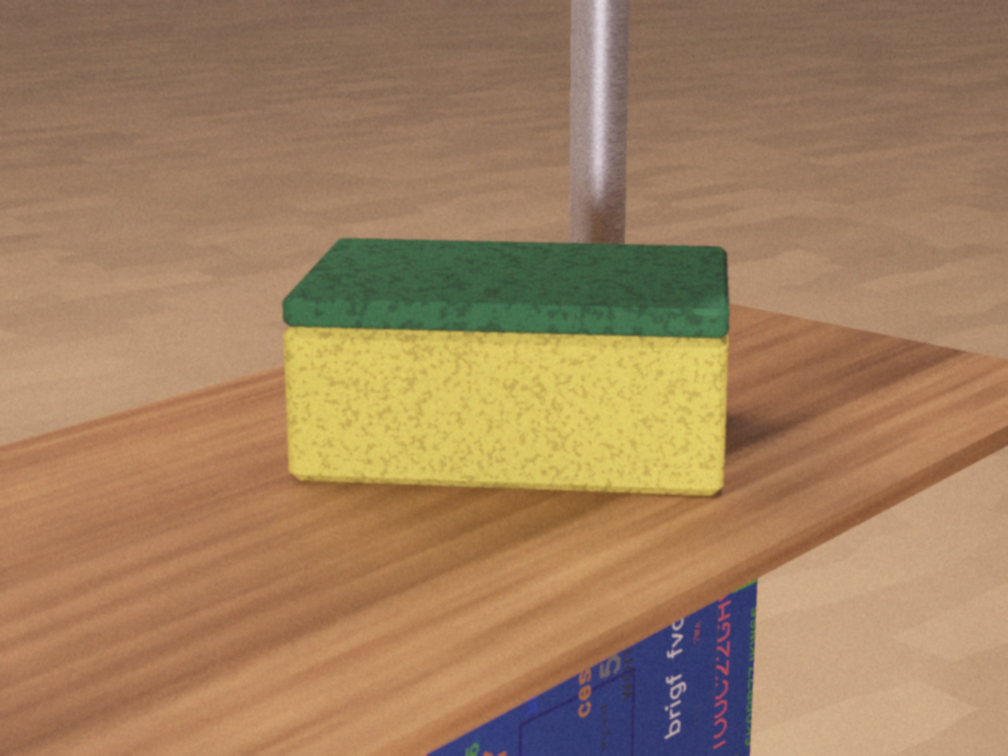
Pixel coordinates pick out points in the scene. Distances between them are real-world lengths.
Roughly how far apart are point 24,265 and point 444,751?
1.348 m

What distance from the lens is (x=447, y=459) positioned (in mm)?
362

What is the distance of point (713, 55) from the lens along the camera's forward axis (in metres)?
3.136

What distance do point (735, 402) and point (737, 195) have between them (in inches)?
60.39

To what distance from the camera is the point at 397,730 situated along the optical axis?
0.873 feet

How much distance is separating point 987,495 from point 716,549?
762mm

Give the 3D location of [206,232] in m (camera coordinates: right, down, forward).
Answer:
(-0.293, -0.143, 1.751)

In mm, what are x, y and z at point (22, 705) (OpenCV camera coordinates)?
(-74, 50, 274)

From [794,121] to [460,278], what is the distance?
2111mm

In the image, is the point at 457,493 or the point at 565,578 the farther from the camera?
the point at 457,493

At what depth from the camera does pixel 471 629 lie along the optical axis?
30.0 cm

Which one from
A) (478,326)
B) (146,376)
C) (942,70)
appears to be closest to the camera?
(478,326)

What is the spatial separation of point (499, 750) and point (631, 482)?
0.062 m

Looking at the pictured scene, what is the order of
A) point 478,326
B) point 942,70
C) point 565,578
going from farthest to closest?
point 942,70 > point 478,326 > point 565,578

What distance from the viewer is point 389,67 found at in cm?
298.6

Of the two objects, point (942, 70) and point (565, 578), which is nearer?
point (565, 578)

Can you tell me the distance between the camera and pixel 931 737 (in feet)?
2.532

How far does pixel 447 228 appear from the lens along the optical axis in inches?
69.53

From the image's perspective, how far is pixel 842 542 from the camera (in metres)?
0.984

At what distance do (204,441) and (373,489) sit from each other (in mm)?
50

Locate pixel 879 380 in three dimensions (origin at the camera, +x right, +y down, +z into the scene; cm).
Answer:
(9.2, 0.1, 43.6)

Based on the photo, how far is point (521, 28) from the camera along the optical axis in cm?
358.6
